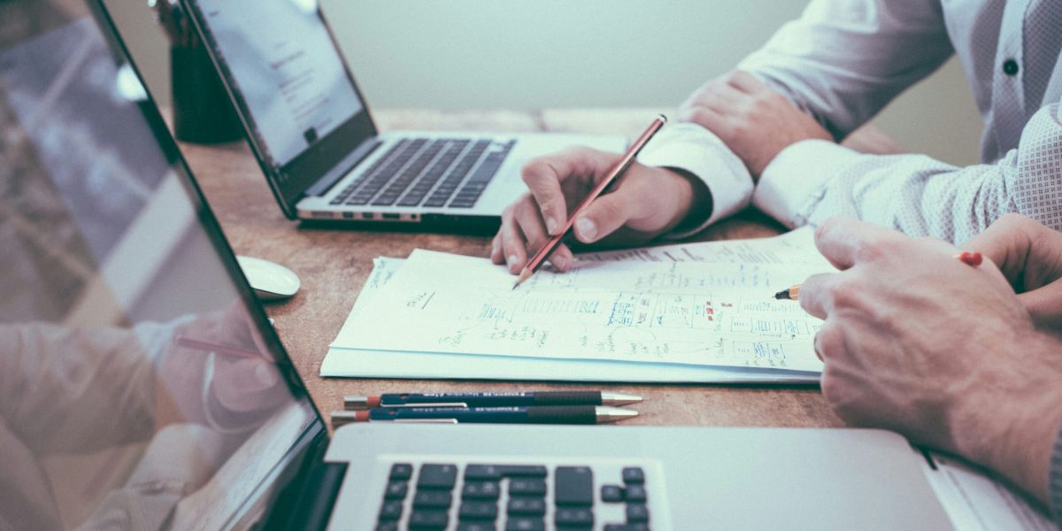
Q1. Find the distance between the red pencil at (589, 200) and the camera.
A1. 545 millimetres.

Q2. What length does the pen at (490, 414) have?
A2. 144 millimetres, roughly.

